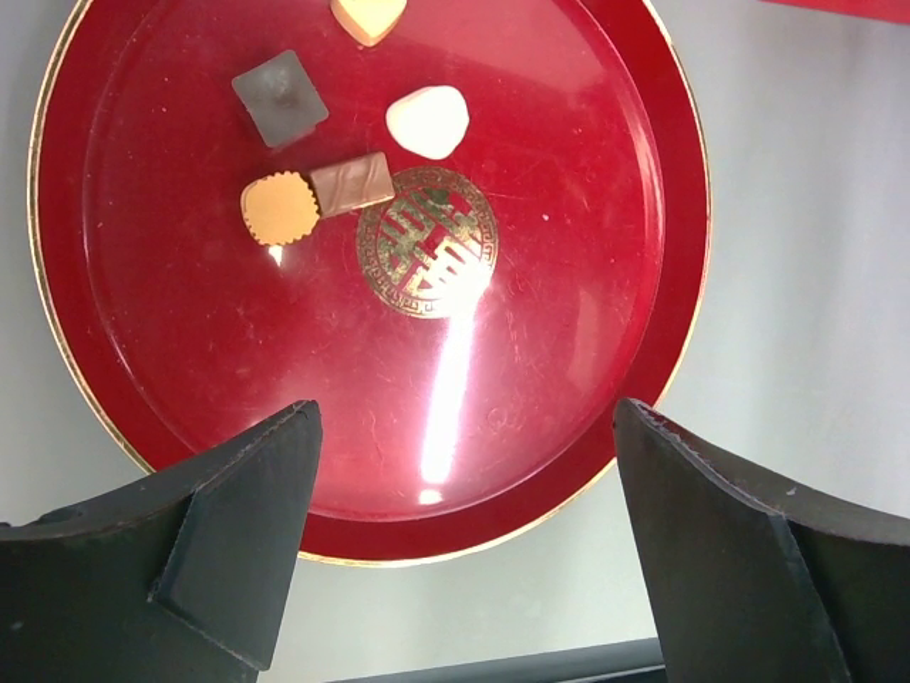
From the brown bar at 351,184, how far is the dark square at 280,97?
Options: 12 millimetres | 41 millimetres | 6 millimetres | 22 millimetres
41 millimetres

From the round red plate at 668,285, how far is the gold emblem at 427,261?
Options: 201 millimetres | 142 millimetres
142 millimetres

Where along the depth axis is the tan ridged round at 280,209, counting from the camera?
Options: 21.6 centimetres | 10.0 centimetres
21.6 centimetres

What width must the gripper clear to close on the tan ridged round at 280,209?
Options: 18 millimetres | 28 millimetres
28 millimetres

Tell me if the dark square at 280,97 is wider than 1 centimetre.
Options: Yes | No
Yes

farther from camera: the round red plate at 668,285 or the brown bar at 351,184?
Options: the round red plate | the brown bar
the round red plate

